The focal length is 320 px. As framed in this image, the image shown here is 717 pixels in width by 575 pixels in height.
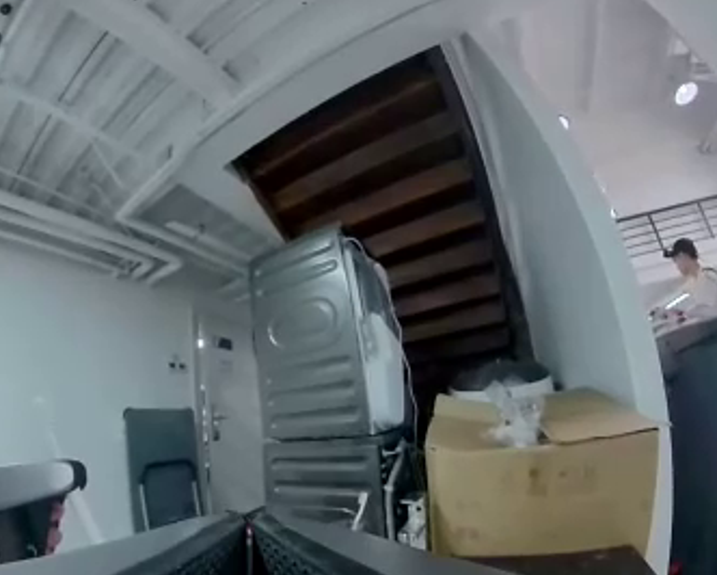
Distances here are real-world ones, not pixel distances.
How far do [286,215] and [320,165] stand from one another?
1.237 feet

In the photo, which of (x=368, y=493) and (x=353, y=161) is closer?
(x=368, y=493)

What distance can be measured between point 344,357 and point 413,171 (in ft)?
4.189

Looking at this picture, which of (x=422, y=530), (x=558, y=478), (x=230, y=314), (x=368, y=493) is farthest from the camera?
(x=230, y=314)

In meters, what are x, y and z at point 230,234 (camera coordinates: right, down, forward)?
(-1.030, -0.464, 2.557)

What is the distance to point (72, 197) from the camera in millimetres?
1702

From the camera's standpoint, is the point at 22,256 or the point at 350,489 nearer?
the point at 350,489

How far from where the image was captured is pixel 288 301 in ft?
4.377

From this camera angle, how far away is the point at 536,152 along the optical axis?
119.6 cm

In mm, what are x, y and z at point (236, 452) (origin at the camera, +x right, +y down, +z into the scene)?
(-1071, 1517, 2586)

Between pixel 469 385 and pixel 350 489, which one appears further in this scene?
pixel 469 385

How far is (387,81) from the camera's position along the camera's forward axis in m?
1.670

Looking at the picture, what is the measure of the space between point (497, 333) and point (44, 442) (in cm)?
328.9

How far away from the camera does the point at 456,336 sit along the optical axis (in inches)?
105.10

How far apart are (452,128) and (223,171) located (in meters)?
1.255

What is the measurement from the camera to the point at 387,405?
1174 millimetres

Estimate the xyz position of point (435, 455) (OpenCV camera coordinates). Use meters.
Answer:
(0.203, 0.395, 0.745)

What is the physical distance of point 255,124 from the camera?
1.527 meters

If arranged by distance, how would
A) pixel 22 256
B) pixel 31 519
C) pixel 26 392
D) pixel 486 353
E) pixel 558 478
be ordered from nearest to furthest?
pixel 31 519
pixel 558 478
pixel 26 392
pixel 22 256
pixel 486 353

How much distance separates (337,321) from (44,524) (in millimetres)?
1121

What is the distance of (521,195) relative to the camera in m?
1.676

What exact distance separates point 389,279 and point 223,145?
53.85 inches

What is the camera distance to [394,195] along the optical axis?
2003 millimetres
